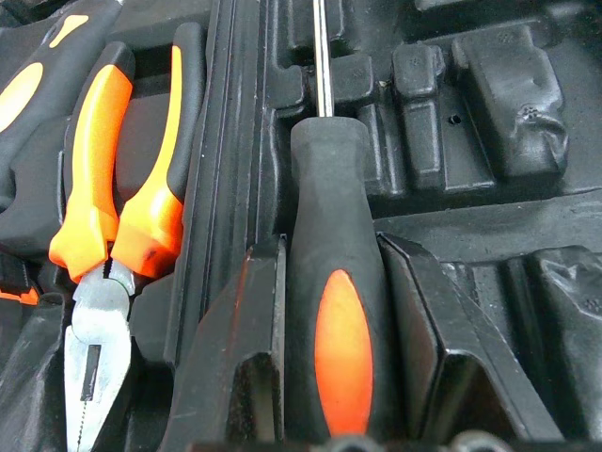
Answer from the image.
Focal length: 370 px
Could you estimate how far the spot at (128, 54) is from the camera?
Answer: 16.0 cm
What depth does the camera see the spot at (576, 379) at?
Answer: 7.3 cm
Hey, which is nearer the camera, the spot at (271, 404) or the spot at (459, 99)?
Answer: the spot at (271, 404)
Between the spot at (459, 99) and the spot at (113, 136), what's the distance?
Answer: 12.8 cm
